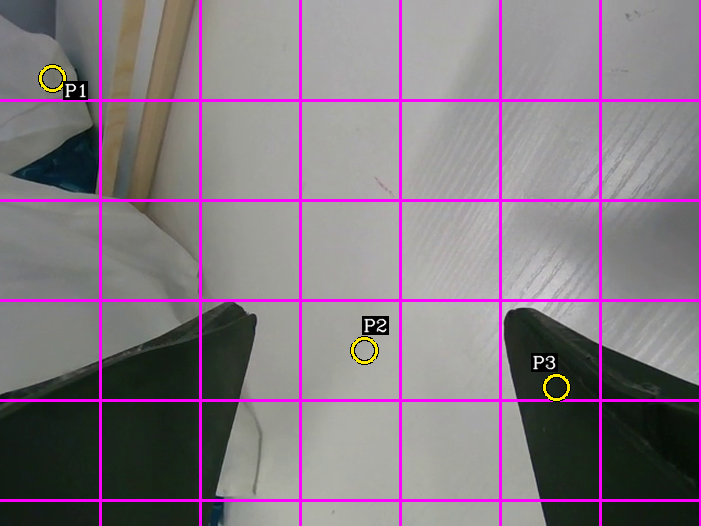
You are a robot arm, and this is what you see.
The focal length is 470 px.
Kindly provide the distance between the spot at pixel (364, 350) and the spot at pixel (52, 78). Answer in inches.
Around 16.0 inches, point to point.
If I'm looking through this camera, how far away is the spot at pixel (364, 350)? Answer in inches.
Around 11.3 inches.
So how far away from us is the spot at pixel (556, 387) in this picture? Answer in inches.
That's 4.1 inches.
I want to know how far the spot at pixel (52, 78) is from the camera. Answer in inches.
Roughly 18.2 inches.
